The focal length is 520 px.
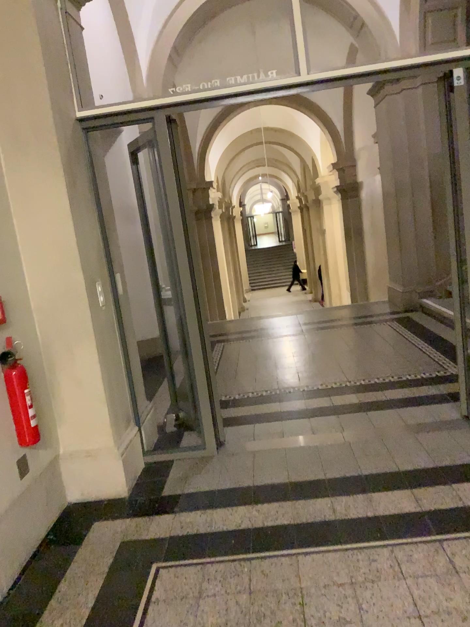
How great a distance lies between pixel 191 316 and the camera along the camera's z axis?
349 centimetres

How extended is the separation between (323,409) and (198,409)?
3.45 feet

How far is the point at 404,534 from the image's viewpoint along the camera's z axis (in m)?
2.29

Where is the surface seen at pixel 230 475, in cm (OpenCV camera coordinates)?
(-2, 99, 306)

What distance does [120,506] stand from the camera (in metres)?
2.86

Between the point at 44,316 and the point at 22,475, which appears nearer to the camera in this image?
the point at 22,475

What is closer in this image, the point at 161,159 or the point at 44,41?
the point at 44,41

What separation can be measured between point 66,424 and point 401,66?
2.79 meters

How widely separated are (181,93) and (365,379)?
9.16 ft

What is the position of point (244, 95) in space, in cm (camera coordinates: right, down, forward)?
(6, -122, 301)

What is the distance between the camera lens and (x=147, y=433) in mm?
3469

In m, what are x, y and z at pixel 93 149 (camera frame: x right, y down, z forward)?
(-0.85, -0.95, 3.13)

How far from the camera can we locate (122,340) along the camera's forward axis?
10.7ft

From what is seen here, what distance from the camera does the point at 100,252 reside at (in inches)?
121

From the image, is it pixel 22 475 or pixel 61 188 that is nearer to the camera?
pixel 22 475

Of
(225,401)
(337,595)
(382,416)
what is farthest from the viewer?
(225,401)

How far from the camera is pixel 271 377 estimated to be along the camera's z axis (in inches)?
193

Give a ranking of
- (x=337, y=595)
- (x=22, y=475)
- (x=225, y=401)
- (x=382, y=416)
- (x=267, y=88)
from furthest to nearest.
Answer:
(x=225, y=401) > (x=382, y=416) > (x=267, y=88) > (x=22, y=475) > (x=337, y=595)

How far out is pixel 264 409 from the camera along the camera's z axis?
4094 millimetres

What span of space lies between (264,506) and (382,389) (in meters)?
1.91

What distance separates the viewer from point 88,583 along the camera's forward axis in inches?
88.6

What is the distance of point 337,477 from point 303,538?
1.88ft

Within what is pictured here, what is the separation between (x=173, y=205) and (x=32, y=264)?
89 cm
